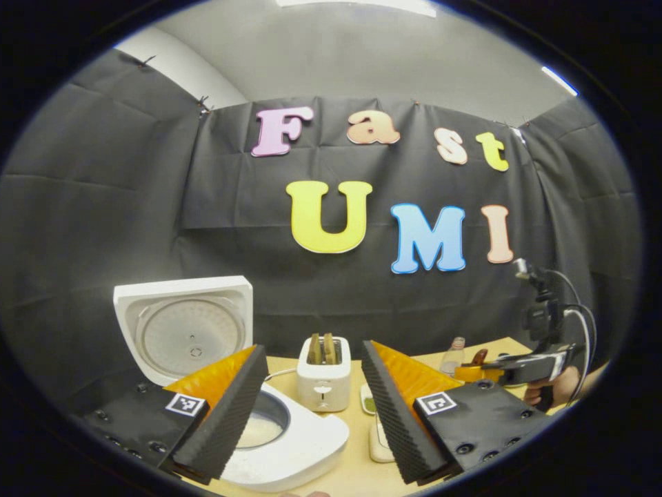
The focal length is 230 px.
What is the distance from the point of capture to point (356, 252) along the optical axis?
86.7cm

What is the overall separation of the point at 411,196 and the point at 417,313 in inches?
22.30

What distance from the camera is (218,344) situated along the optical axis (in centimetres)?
35.9

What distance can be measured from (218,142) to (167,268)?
0.726m

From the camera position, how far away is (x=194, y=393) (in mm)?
66

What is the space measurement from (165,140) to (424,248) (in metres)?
1.281

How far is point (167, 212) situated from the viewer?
74.5 cm

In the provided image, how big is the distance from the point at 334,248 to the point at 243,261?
0.379m

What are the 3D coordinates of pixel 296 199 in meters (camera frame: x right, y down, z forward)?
(-0.139, -0.229, 0.866)

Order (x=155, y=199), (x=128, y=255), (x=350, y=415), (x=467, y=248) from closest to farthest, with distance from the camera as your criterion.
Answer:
(x=350, y=415), (x=128, y=255), (x=155, y=199), (x=467, y=248)

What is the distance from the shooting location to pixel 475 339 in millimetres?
831

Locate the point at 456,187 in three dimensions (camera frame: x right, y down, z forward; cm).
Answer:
(58.9, -32.0, 86.6)

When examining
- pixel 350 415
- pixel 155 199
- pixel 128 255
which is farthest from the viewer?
pixel 155 199

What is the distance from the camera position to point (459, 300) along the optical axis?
0.845m

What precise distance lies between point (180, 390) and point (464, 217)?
1.072 meters

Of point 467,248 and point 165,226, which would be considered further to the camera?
point 467,248

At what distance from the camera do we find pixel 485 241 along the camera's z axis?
2.779 ft

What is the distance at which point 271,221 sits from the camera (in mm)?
860

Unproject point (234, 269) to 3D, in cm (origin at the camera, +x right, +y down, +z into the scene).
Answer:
(-39.9, 9.8, 84.1)

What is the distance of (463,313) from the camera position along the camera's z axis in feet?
2.760

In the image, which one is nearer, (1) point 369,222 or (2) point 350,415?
(2) point 350,415

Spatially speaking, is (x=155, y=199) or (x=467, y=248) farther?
(x=467, y=248)

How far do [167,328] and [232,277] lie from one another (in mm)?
166
